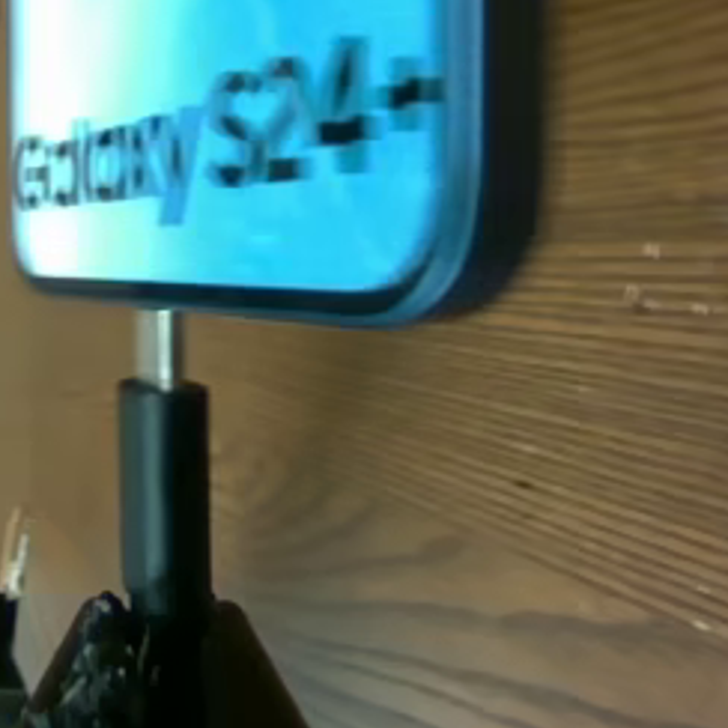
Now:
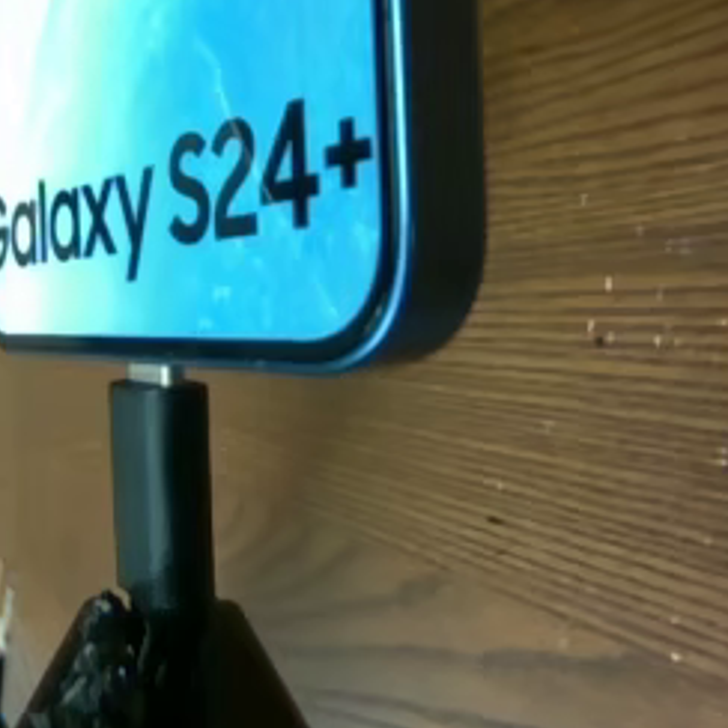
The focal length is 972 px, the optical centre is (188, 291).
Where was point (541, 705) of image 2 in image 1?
[561, 668]
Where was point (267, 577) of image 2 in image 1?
[286, 531]
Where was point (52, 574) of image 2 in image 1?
[67, 521]
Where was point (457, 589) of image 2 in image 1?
[480, 550]
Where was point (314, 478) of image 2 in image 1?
[337, 436]
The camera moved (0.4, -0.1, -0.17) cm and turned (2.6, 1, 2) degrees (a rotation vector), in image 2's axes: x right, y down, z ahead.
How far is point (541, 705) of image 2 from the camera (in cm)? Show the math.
Match in image 1: (561, 668)
Lens distortion: small
Corrected for the turn = (561, 668) rotated by (-2.6, -1, -2) degrees = (562, 704)
Parallax in x = 562 - 541 = 21 px
Pixels from centre = 562 - 188 = 374 px
Depth = (focal length * move right - pixels from centre * move ahead) / parallax = (972 * 0.4 - 374 * (-0.17)) / 21 = (388.8 - (-63.58)) / 21 = 452.38 / 21 = 21.5 cm
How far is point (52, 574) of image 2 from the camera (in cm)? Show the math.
Match in image 1: (67, 521)
Lens distortion: small
Corrected for the turn = (67, 521) rotated by (-2.6, -1, -2) degrees = (57, 573)
Parallax in x = 57 - 52 = 5 px, too small to triangulate
Depth by eye ≈ 72.2 cm
